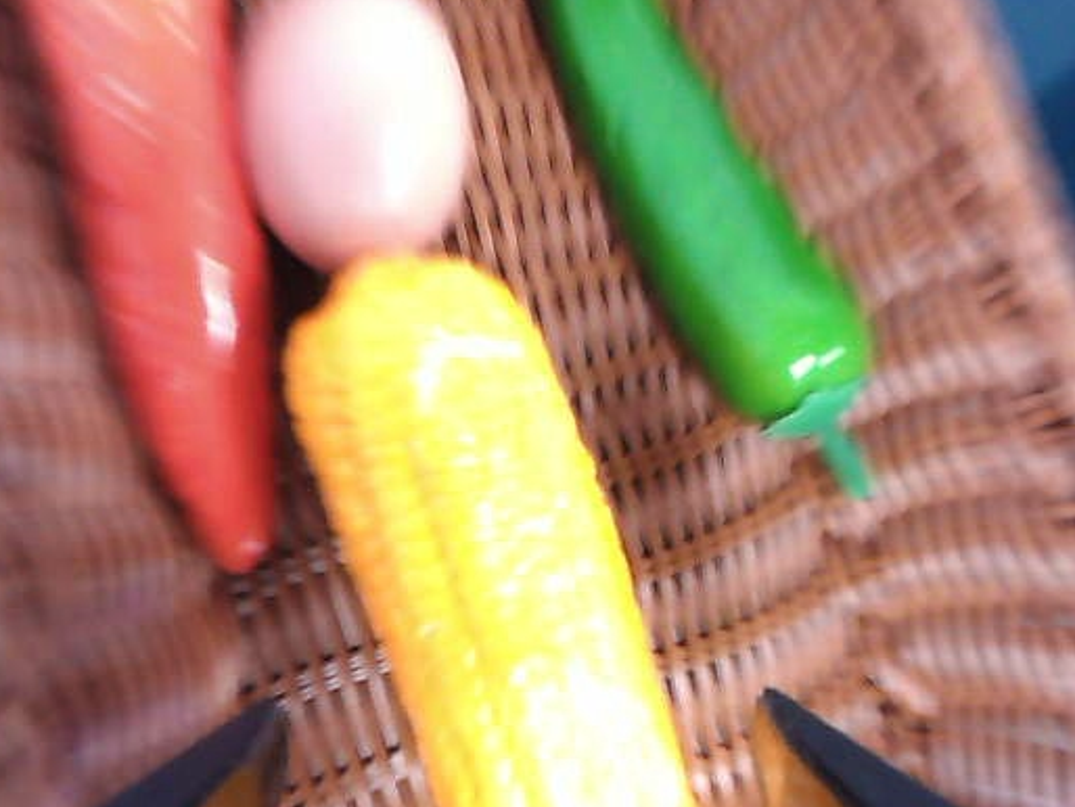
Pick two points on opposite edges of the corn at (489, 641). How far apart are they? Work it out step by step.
Real span ≈ 4.3 cm
Edges: (397, 677), (631, 588)
Span in the image = √((631 − 397)² + (677 − 588)²) = 250 px
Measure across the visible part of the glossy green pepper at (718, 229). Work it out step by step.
Real span ≈ 3.2 cm
Edges: (646, 278), (780, 189)
Span in the image = √((780 − 646)² + (278 − 189)²) = 161 px
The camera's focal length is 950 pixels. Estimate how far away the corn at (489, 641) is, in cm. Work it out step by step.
Depth = focal length × real span / span in the image = 950 × 4.3 / 250 = 16.3 cm
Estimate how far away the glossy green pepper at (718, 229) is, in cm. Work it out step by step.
Depth = focal length × real span / span in the image = 950 × 3.2 / 161 = 18.9 cm
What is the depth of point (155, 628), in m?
0.165
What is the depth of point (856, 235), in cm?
19.5
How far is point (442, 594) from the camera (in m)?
0.154
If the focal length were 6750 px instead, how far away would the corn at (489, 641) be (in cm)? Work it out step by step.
Depth = focal length × real span / span in the image = 6750 × 4.3 / 250 = 116.1 cm
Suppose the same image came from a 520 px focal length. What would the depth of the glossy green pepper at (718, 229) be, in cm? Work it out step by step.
Depth = focal length × real span / span in the image = 520 × 3.2 / 161 = 10.3 cm
